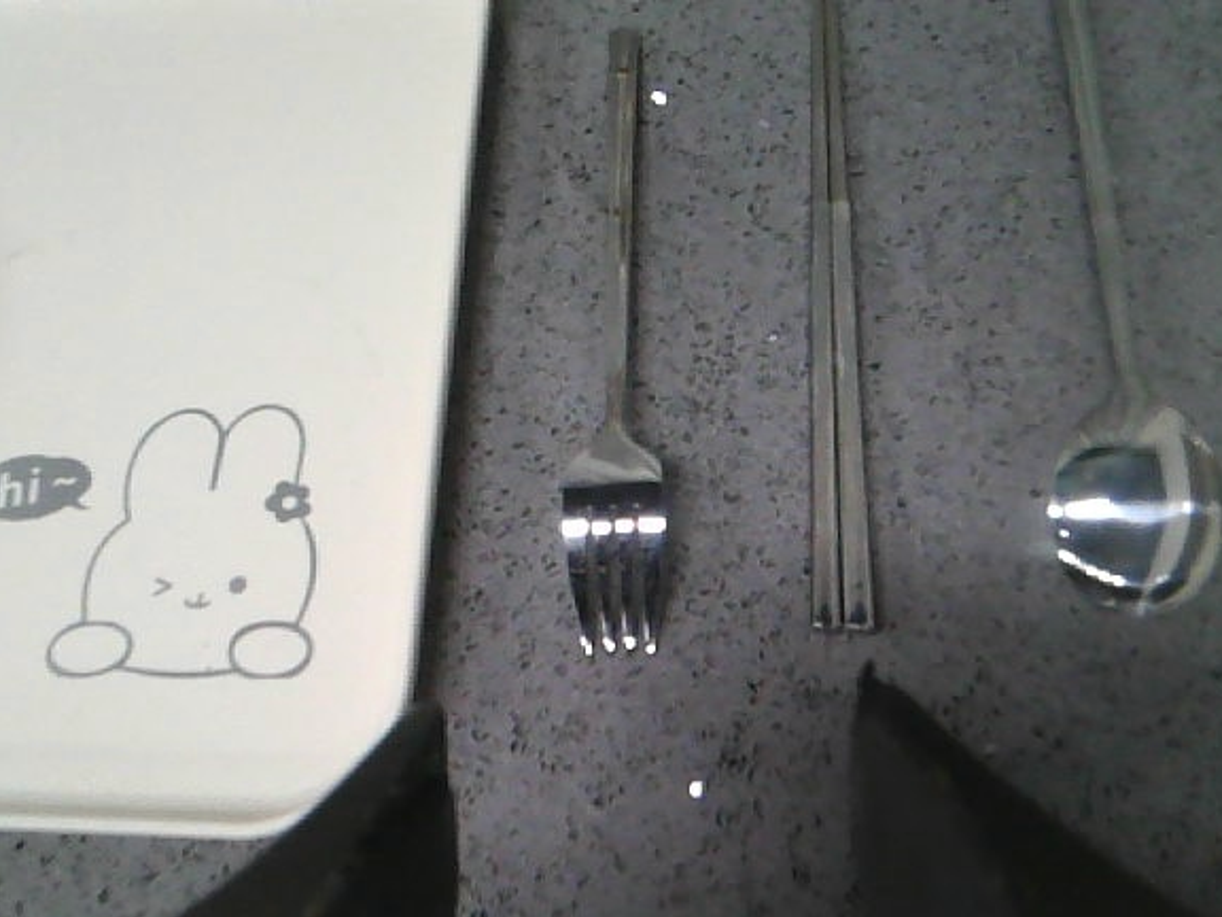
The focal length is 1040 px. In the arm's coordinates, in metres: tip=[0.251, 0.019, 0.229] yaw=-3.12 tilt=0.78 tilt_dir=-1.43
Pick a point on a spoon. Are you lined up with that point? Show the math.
Spoon: pixel (1136, 504)
Where the gripper would land, going straight down: (728, 856)
Offset right in the image: about 0.097 m
Offset up in the image: about 0.072 m
Image right, in the arm's axes = (cos(yaw), sin(yaw)) = (cos(-3.12), sin(-3.12)) = (-1.000, -0.022)
Image up, in the arm's axes = (-sin(yaw), cos(yaw)) = (0.022, -1.000)
Move = offset right * image right + offset up * image up = 0.097 * (-1.000, -0.022) + 0.072 * (0.022, -1.000) = (-0.095, -0.074) m
Goal = tip + move = (0.251, 0.019) + (-0.095, -0.074) = (0.156, -0.055) m
Length of the move = sqrt((-0.095)^2 + (-0.074)^2) = 0.120 m
Lined up (within 0.02 m)? 0.120 >= 0.02, so no
